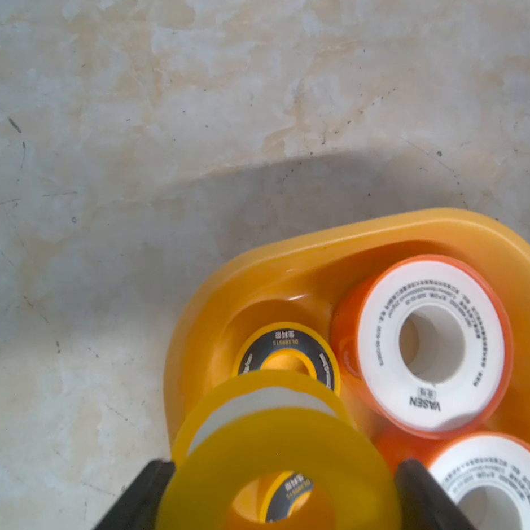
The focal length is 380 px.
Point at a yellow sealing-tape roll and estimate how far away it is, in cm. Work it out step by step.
Position in the image: (271, 423)
Edge pixels: (168, 485), (393, 485)
Apparent size = 393 - 168 = 225 px
True size ≈ 4.8 cm
Distance = focal length · true size / apparent size = 380 · 4.8 / 225 = 8.1 cm
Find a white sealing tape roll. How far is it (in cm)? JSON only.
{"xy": [418, 328], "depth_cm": 18.9}
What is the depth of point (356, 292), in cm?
18.0
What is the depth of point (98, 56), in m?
0.231
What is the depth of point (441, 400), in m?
0.160
